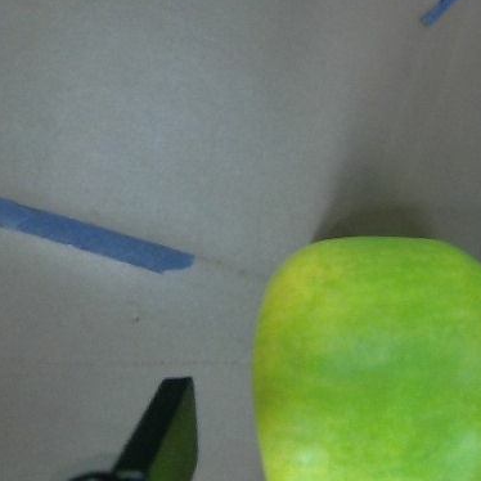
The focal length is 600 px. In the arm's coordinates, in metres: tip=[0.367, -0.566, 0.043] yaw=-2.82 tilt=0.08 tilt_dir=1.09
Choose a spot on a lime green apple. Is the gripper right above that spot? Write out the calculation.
Lime green apple: at (391, 371)
Where the gripper would land: (373, 387)
Error right in the picture ≈ 0.004 m
Error up in the picture ≈ 0.018 m
Picture right, in the arm's axes = (cos(yaw), sin(yaw)) = (cos(-2.82), sin(-2.82)) = (-0.949, -0.316)
Picture up, in the arm's axes = (-sin(yaw), cos(yaw)) = (0.316, -0.949)
Move = error right × picture right + error up × picture up = 0.004 × (-0.949, -0.316) + 0.018 × (0.316, -0.949) = (0.002, -0.018) m
Target = tip + move = (0.367, -0.566) + (0.002, -0.018) = (0.369, -0.584) m
Distance to move = √(0.002² + (-0.018)²) = 0.018 m
Lined up (within 0.02 m)? 0.018 < 0.02, so yes
